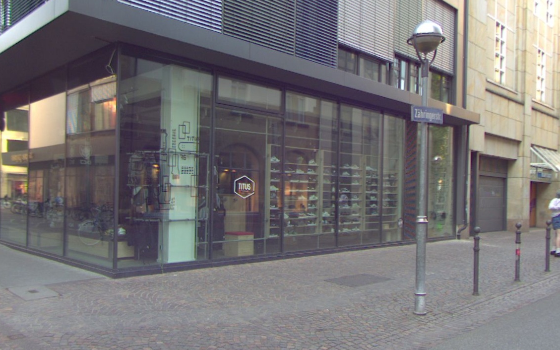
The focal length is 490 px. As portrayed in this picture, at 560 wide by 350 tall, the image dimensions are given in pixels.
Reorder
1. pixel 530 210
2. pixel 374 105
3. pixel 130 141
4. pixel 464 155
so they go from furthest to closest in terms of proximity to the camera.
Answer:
pixel 530 210, pixel 130 141, pixel 464 155, pixel 374 105

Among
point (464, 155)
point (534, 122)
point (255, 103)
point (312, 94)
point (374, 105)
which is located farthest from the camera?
point (534, 122)

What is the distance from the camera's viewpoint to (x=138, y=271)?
8.19m

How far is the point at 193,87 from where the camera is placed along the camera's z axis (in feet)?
31.8

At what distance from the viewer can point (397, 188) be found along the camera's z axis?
15.1 metres

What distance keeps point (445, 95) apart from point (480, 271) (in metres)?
8.60

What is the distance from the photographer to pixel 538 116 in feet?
80.9

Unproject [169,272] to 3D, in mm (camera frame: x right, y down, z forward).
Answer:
(-1926, 1639, 8332)

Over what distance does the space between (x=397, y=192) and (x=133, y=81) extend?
335 inches

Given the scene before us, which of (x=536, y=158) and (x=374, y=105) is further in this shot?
(x=536, y=158)

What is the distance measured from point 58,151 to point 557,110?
25.7 m

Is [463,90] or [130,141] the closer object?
[463,90]

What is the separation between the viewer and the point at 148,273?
8.23 metres

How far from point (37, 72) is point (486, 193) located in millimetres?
18585

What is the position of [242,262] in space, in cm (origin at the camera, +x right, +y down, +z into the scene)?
(-76, 168, 969)

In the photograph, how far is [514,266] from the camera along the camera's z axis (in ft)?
31.4

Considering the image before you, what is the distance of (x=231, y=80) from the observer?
10.4 m

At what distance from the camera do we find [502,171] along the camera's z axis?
22.8m

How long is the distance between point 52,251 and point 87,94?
3.95 m

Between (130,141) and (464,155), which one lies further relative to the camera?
(130,141)

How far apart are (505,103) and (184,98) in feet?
54.0

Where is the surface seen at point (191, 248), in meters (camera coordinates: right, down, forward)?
(-1.78, 1.42, 9.66)

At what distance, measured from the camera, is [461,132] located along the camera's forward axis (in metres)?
17.6
